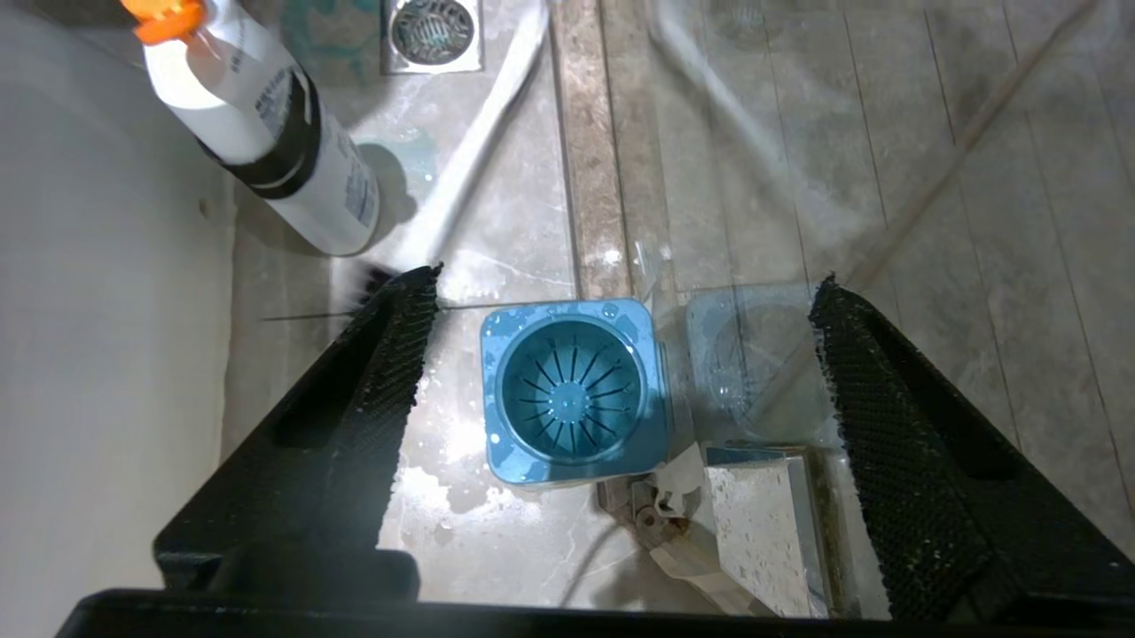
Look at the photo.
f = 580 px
- Looking at a transparency of this image from its reverse side, is the cleaner to the left or right? Return JSON.
- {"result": "right"}
- An arrow drawn on the photo from the floor drain to the cleaner points which way horizontally, left or right? Return JSON.
- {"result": "left"}
- With two side-by-side cameras at this spot, which would have the smaller pixel offset between views: the floor drain or the cleaner? Return JSON.
- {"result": "the floor drain"}
